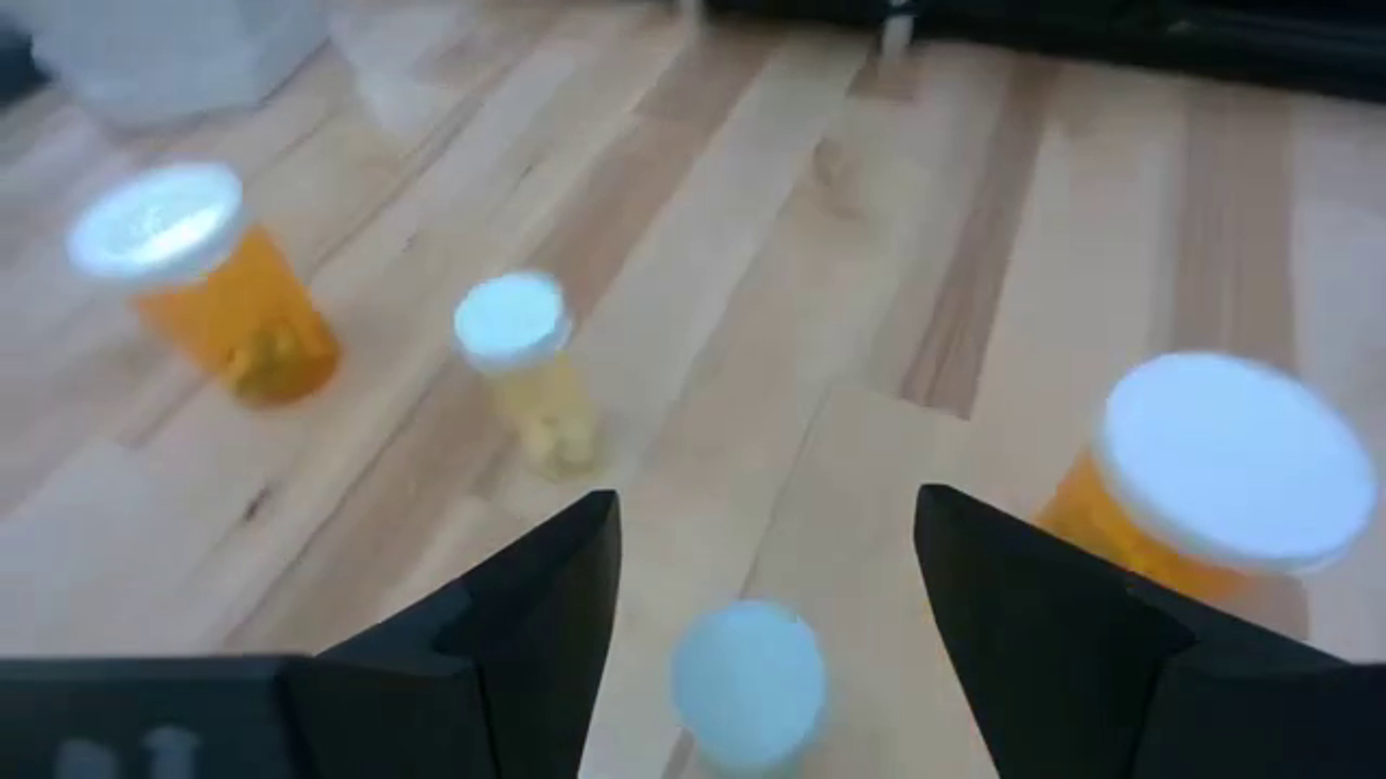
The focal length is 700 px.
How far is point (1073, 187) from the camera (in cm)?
27.5
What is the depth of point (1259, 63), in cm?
30.0
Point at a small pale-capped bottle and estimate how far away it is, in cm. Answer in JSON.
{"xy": [748, 687], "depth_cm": 11.8}
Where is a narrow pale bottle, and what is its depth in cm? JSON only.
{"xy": [525, 375], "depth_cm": 17.1}
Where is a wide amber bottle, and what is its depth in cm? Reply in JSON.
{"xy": [1218, 481], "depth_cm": 12.7}
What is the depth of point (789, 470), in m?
0.210
